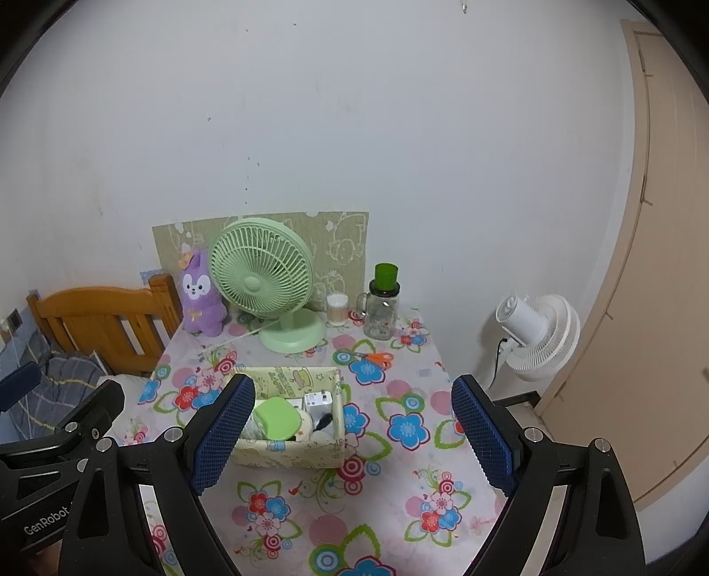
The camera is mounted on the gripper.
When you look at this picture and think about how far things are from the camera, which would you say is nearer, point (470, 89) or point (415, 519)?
point (415, 519)

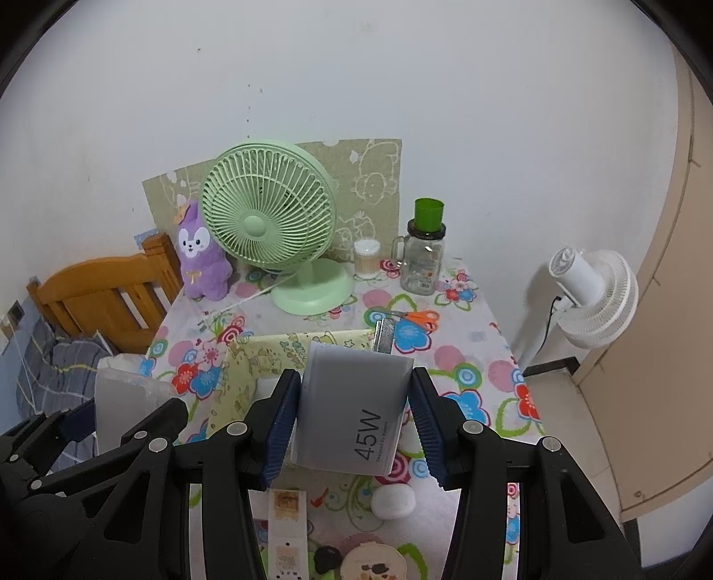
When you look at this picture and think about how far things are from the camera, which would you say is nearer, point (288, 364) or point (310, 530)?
point (310, 530)

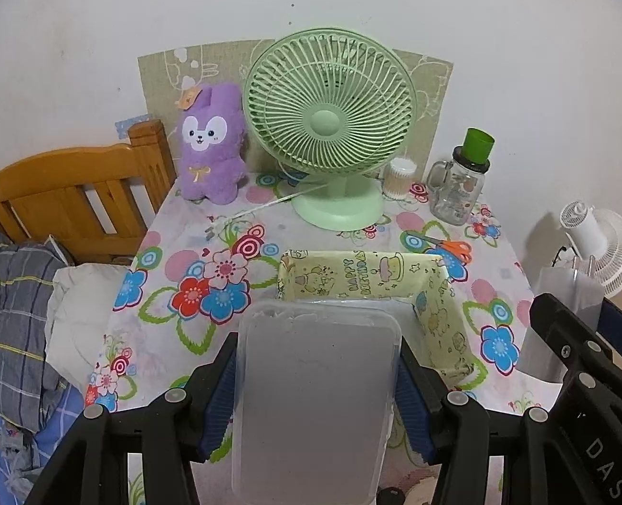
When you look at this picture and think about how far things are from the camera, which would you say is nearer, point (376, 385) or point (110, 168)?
point (376, 385)

